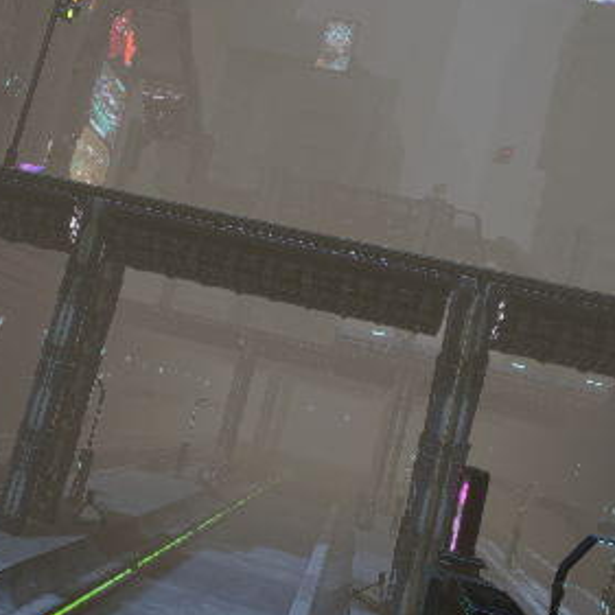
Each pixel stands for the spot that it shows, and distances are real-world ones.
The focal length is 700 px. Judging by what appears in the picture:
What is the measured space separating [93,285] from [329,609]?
608 inches

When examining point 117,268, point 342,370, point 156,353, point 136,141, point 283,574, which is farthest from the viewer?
point 156,353

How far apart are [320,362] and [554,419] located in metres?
19.2

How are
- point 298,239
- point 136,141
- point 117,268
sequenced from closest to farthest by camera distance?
point 298,239 < point 117,268 < point 136,141

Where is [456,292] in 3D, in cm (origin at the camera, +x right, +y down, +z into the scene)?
(542, -52, 2599)

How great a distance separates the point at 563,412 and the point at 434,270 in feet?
124

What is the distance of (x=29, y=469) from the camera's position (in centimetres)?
2351

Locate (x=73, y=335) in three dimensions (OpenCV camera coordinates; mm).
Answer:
(-8243, 1030, 24219)

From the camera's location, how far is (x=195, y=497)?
4249 cm

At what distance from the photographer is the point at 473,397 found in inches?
900

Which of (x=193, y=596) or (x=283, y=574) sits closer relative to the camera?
(x=193, y=596)

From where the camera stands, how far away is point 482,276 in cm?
2325

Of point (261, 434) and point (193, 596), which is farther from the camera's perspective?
point (261, 434)

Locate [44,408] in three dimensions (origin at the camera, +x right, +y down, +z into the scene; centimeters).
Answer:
(-912, 351, 2381)

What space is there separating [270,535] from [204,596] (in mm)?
15850

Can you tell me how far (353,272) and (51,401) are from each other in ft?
37.1

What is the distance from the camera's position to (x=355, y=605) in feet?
84.5

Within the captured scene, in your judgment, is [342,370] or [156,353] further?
[156,353]

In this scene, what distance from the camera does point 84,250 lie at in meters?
24.8

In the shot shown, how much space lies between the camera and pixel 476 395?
22875 millimetres

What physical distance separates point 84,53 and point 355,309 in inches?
1682

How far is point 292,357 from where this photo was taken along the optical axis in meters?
58.3

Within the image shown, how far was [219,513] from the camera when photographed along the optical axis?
139 feet
